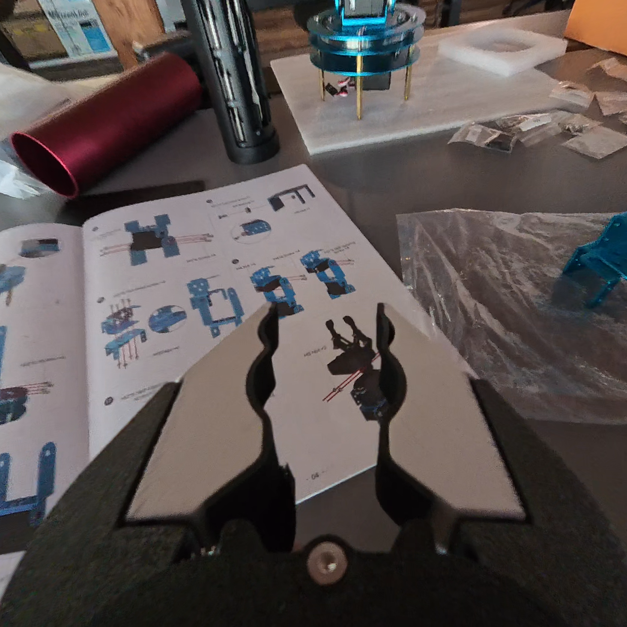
Question: Give me the depth of pixel 146,115.
Answer: 38.5 cm.

Question: Is pixel 596,2 farther from the camera than pixel 283,41, or is it the other way around?
Answer: Pixel 283,41.

Question: Pixel 416,320 is how far from the camera?
Answer: 21.9 cm.

Question: Which sits in front relative to the camera, pixel 425,329 or pixel 123,435?
Answer: Pixel 123,435.

